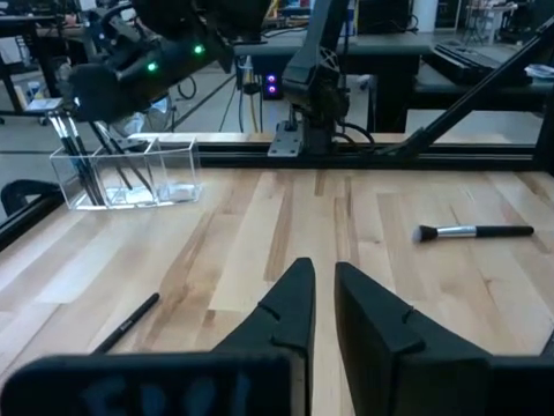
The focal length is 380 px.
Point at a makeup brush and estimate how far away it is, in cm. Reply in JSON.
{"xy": [425, 235], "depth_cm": 41.9}
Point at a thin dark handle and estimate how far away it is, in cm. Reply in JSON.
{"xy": [487, 231], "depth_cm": 42.5}
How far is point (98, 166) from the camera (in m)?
0.49
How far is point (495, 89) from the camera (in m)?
0.53
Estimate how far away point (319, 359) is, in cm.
29.0
